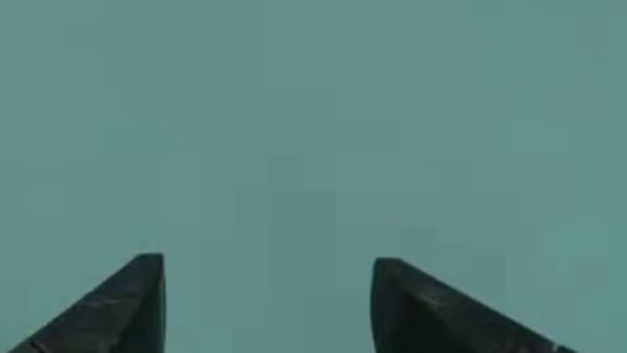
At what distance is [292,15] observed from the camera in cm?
25.2

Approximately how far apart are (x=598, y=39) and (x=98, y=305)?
0.20 metres

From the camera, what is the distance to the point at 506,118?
24.0cm

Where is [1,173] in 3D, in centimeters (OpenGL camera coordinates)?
(-13.0, 0.1, -27.0)

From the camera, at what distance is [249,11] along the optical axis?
254mm

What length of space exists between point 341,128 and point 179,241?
0.07m

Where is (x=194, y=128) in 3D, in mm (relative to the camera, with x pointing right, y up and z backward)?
(-45, 18, -257)

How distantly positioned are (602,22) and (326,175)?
3.98 inches

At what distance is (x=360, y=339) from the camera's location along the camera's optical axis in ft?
0.81

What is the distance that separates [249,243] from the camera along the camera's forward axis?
253 mm

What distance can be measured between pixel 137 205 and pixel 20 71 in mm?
76

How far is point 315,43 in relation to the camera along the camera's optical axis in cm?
25.0

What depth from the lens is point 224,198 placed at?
0.835 feet

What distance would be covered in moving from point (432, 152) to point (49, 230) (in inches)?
5.93

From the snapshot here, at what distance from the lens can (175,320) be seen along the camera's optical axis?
0.26m

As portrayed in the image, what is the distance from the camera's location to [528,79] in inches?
9.40

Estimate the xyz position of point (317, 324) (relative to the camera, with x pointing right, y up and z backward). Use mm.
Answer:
(1, -52, -248)

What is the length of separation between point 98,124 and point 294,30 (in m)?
0.09
